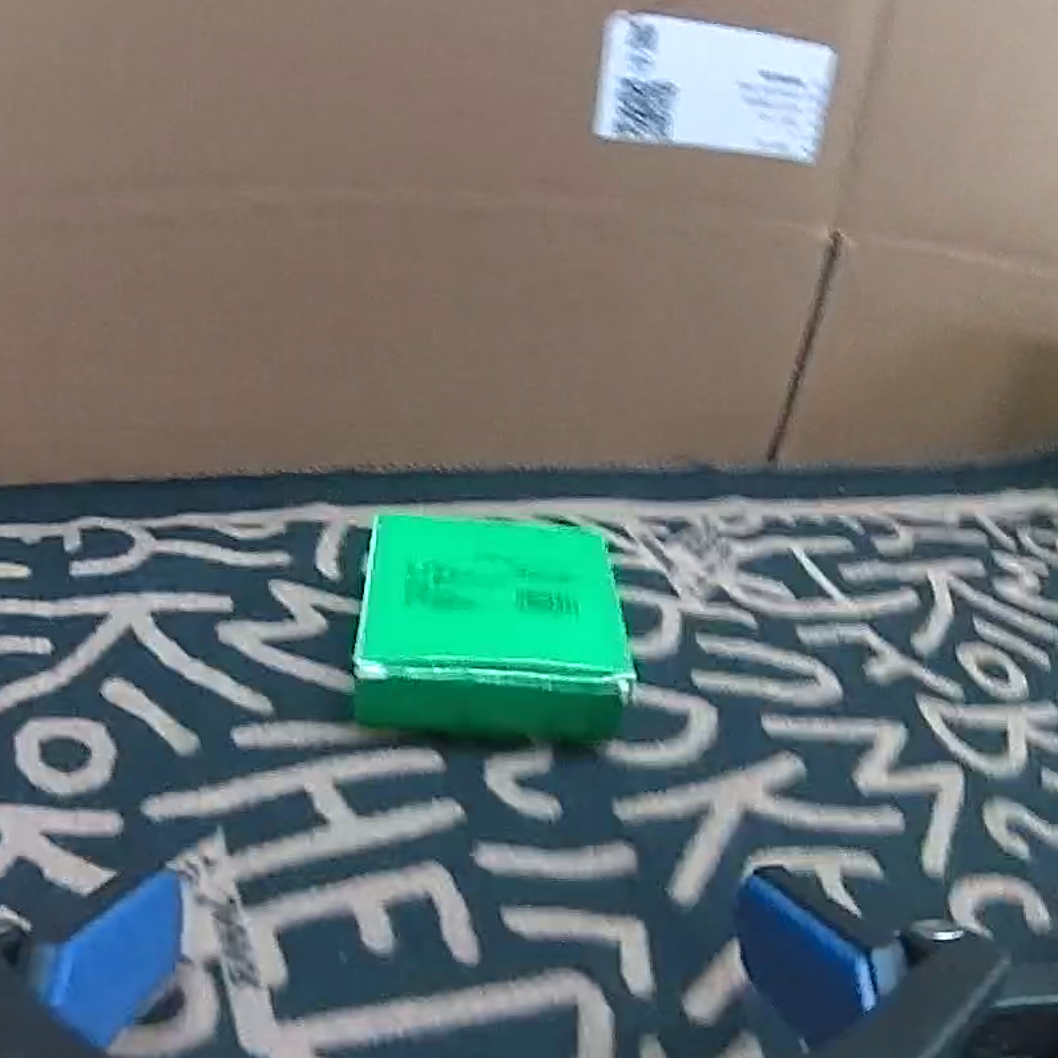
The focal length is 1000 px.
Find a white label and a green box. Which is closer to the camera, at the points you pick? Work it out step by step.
White label: at (678, 80), depth ≈ 26.2 cm
Green box: at (493, 626), depth ≈ 22.2 cm
Compare the depths: 22.2 < 26.2
Answer: green box
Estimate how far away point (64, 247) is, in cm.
24.9
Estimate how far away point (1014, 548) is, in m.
0.338
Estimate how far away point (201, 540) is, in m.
0.273
